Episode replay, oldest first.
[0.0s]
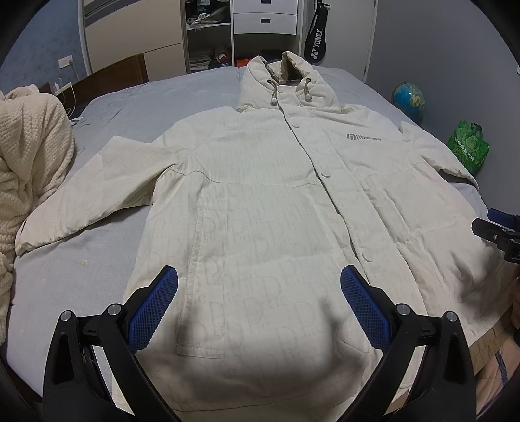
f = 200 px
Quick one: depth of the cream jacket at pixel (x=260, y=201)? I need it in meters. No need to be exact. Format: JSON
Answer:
{"value_m": 0.23}
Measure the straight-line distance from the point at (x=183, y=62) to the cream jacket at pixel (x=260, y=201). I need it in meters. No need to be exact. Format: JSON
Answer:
{"value_m": 1.52}
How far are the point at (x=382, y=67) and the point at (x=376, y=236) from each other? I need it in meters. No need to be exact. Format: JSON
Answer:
{"value_m": 2.32}
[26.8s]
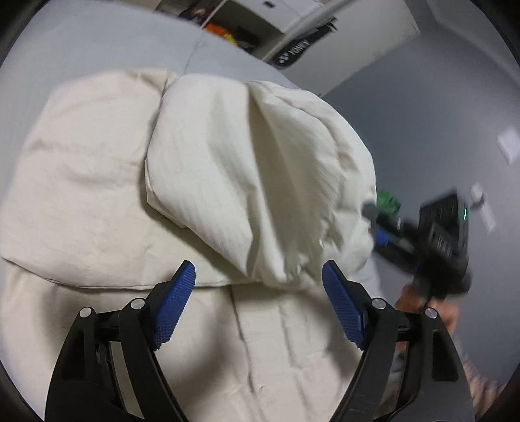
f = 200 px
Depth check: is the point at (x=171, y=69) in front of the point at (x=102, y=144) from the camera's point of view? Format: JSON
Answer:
{"value": false}
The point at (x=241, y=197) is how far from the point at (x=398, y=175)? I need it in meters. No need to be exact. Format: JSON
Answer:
{"value_m": 1.59}
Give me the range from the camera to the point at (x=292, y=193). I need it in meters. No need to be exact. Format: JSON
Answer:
{"value_m": 0.16}
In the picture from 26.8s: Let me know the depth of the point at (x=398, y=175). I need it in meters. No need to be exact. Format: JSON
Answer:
{"value_m": 1.27}
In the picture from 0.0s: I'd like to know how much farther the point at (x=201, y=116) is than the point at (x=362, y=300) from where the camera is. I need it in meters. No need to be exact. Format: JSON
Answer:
{"value_m": 0.29}
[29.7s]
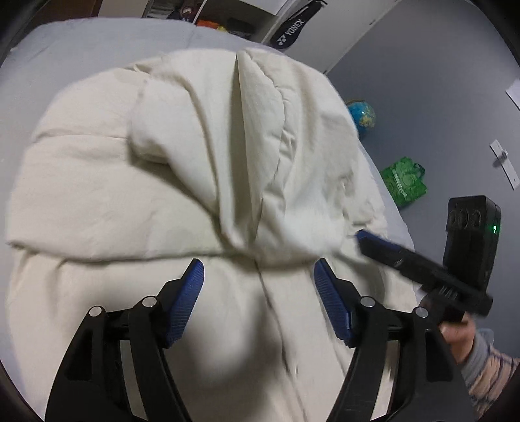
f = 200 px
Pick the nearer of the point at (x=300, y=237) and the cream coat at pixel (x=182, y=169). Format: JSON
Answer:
{"value": "cream coat at pixel (x=182, y=169)"}
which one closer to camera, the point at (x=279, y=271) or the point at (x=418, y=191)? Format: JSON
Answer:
{"value": "point at (x=279, y=271)"}
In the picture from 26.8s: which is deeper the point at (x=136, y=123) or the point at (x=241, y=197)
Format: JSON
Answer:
{"value": "point at (x=136, y=123)"}
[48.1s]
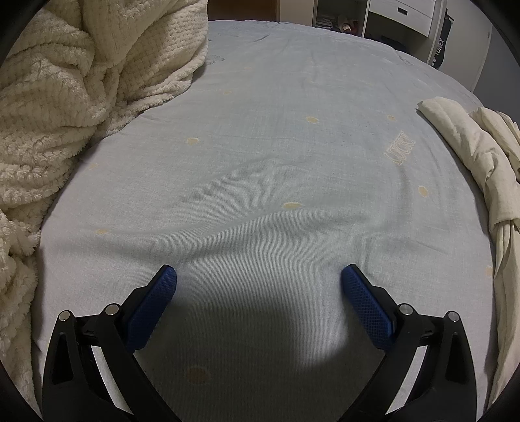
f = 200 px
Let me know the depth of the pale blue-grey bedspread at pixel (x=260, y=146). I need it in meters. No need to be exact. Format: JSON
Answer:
{"value_m": 0.15}
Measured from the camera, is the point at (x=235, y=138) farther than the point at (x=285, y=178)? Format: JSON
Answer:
{"value": true}
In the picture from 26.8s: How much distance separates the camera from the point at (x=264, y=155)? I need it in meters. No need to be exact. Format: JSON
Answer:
{"value_m": 0.17}
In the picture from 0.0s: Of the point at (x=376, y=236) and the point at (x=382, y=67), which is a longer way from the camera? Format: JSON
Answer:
{"value": "point at (x=382, y=67)"}
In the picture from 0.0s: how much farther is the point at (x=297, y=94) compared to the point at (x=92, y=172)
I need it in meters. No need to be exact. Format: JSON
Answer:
{"value_m": 0.12}
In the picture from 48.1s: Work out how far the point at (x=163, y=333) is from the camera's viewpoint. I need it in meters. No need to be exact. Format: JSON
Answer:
{"value_m": 0.08}
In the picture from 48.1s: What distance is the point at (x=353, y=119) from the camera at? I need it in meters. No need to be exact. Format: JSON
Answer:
{"value_m": 0.17}
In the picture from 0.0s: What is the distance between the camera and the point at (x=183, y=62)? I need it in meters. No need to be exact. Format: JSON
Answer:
{"value_m": 1.09}
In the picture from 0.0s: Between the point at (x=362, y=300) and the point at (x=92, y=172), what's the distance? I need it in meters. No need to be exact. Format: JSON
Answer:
{"value_m": 0.43}
